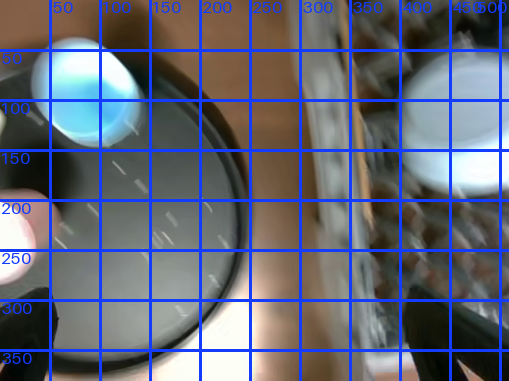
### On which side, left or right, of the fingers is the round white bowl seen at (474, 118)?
Right

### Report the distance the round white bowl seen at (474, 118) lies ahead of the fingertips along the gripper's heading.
197 millimeters

